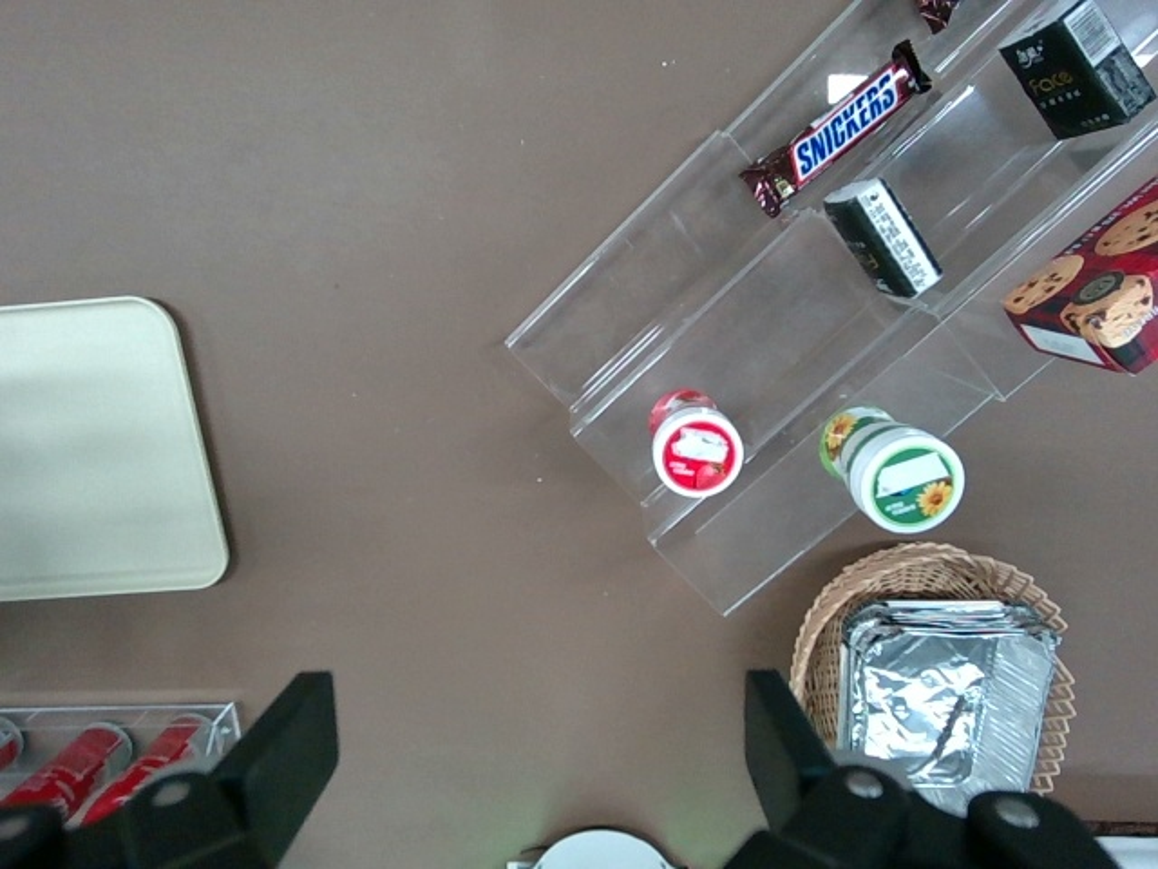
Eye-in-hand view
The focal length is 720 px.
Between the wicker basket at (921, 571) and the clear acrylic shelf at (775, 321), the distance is 9.9 in.
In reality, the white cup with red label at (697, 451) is 1.9 in wide.
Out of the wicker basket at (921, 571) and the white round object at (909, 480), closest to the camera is the white round object.
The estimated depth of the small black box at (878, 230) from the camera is 16.6 in.
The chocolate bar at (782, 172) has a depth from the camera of 19.0 in.
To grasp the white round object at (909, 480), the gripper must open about 2.2 in.
